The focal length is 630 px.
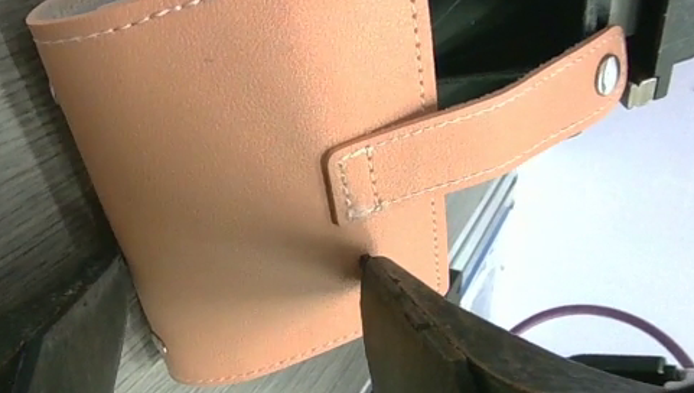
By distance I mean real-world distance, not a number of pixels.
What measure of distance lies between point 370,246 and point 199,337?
1.78 inches

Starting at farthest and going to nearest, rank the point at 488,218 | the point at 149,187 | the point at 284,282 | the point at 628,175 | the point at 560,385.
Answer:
the point at 628,175, the point at 488,218, the point at 284,282, the point at 149,187, the point at 560,385

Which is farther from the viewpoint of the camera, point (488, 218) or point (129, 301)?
point (488, 218)

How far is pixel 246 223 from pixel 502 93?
0.192ft

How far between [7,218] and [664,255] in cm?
61.9

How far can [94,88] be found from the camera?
4.17 inches

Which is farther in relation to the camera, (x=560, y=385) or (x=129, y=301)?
(x=129, y=301)

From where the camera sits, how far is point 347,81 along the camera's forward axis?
0.393 ft

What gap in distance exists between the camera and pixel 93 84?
0.10m

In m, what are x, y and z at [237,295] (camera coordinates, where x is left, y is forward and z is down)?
(0.025, 0.139, 0.022)

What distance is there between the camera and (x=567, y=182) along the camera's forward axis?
627 millimetres

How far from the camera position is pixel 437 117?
129mm

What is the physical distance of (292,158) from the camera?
12.3 cm

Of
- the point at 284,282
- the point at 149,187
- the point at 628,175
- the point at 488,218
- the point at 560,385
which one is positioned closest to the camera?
the point at 560,385

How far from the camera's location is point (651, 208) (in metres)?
0.60

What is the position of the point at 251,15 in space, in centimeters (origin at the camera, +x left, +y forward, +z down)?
(1.7, 10.6, -3.1)

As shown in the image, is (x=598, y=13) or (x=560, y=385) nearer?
(x=560, y=385)

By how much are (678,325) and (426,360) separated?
637 mm

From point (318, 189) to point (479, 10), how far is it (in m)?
0.06

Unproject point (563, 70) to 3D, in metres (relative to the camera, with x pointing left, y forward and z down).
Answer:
(-0.045, 0.140, -0.027)

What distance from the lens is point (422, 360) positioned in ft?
0.32

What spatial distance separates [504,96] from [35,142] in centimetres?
9.5

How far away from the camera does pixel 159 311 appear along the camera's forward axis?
0.461 feet
